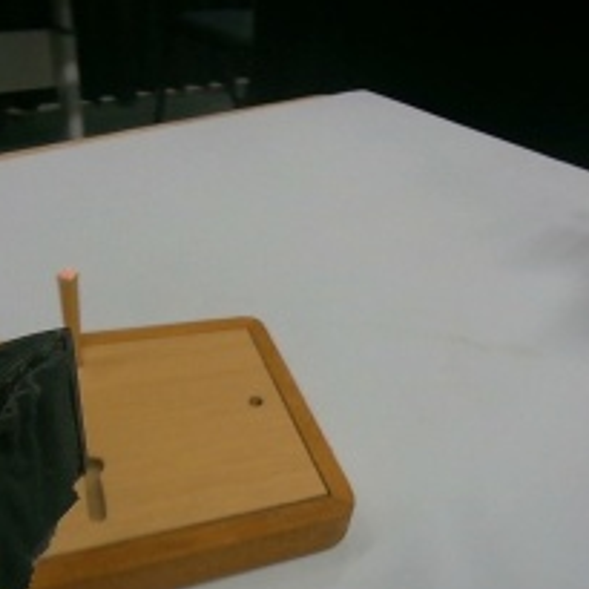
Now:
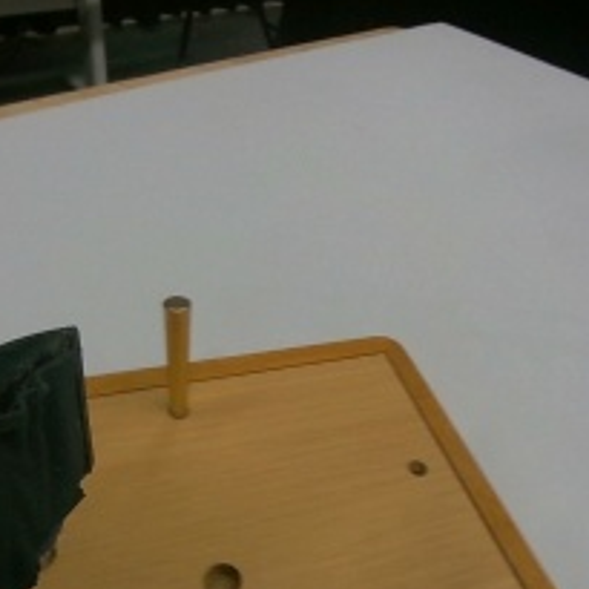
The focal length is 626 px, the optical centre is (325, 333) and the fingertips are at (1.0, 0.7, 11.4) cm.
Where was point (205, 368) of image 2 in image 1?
[102, 336]
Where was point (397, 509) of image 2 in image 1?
[234, 426]
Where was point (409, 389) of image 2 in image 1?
[261, 351]
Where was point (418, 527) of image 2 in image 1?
[247, 437]
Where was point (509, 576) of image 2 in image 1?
[311, 468]
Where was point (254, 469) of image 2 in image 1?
[127, 400]
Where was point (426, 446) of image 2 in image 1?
[266, 387]
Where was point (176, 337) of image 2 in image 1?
[68, 303]
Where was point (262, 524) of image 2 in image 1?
[127, 433]
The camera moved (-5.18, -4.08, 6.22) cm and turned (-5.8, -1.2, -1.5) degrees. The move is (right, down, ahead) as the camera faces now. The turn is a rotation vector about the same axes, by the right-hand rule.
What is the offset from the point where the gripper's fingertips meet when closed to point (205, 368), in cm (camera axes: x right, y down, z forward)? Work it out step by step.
Same point in image 1: (102, 336)
Lens distortion: small
Corrected for the turn = (102, 336) rotated by (5.8, 1.2, 1.5) degrees = (116, 267)
Parallax in y = 267 − 368 = -101 px
Pixels from centre = 267 − 333 = -66 px
Depth = (focal length × move down − pixels from centre × move ahead) / parallax = (626 × (-4.08) − (-66) × 6.22) / (-101) = (-2554.08 − (-410.52)) / (-101) = -2143.56 / (-101) = 21.2 cm
Right of the camera = (x − centre x) × depth / focal length = (205 − 325) × 21.2 / 626 = -4.1 cm
Down from the camera = (y − centre y) × depth / focal length = (368 − 333) × 21.2 / 626 = 1.2 cm
From the fingertips = (right, down, depth) − fingertips = (-4.1, 1.2, 21.2) − (1.0, 0.7, 11.4) = (-5.1, 0.5, 9.8) cm
Would the fingertips close on that exact spot? no
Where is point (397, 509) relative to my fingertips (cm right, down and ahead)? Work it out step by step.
Same point in image 1: (234, 426)
Lens distortion: small
Corrected for the turn = (234, 426) rotated by (5.8, 1.2, 1.5) degrees = (247, 360)
Parallax in x = 247 − 397 = -150 px
Pixels from centre = 247 − 325 = -78 px
Depth = (focal length × move right − pixels from centre × move ahead) / parallax = (626 × (-5.18) − (-78) × 6.22) / (-150) = (-3242.68 − (-485.16)) / (-150) = -2757.52 / (-150) = 18.4 cm
Right of the camera = (x − centre x) × depth / focal length = (397 − 325) × 18.4 / 626 = 2.1 cm
Down from the camera = (y − centre y) × depth / focal length = (509 − 333) × 18.4 / 626 = 5.2 cm
From the fingertips = (right, down, depth) − fingertips = (2.1, 5.2, 18.4) − (1.0, 0.7, 11.4) = (1.1, 4.5, 7.0) cm
Would the fingertips close on that exact spot? no
